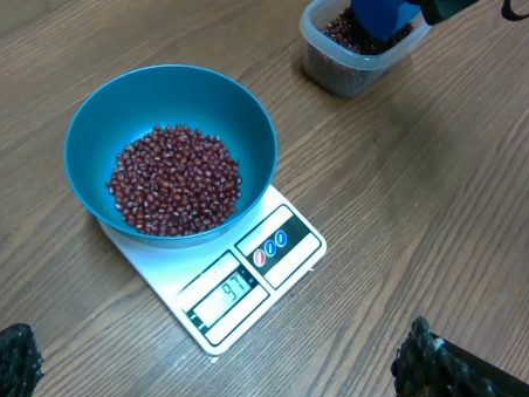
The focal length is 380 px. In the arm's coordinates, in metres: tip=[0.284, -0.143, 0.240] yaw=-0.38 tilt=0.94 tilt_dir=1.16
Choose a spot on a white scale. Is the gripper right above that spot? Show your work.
White scale: at (219, 280)
Spot straight below the gripper: (207, 392)
Gap right in the image: about 0.007 m
Gap up in the image: about 0.090 m
Image right, in the arm's axes = (cos(yaw), sin(yaw)) = (cos(-0.38), sin(-0.38)) = (0.929, -0.371)
Image up, in the arm's axes = (-sin(yaw), cos(yaw)) = (0.371, 0.929)
Move = gap right * image right + gap up * image up = 0.007 * (0.929, -0.371) + 0.090 * (0.371, 0.929) = (0.040, 0.081) m
Goal = tip + move = (0.284, -0.143) + (0.040, 0.081) = (0.324, -0.062) m
Distance to move = sqrt(0.040^2 + 0.081^2) = 0.090 m
Lined up (within 0.02 m)? 0.090 >= 0.02, so no
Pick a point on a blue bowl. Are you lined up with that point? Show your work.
Blue bowl: at (167, 94)
Spot straight below the gripper: (207, 392)
Gap right in the image: about -0.046 m
Gap up in the image: about 0.250 m
Image right, in the arm's axes = (cos(yaw), sin(yaw)) = (cos(-0.38), sin(-0.38)) = (0.929, -0.371)
Image up, in the arm's axes = (-sin(yaw), cos(yaw)) = (0.371, 0.929)
Move = gap right * image right + gap up * image up = -0.046 * (0.929, -0.371) + 0.250 * (0.371, 0.929) = (0.050, 0.249) m
Goal = tip + move = (0.284, -0.143) + (0.050, 0.249) = (0.334, 0.106) m
Distance to move = sqrt(0.050^2 + 0.249^2) = 0.254 m
Lined up (within 0.02 m)? 0.254 >= 0.02, so no
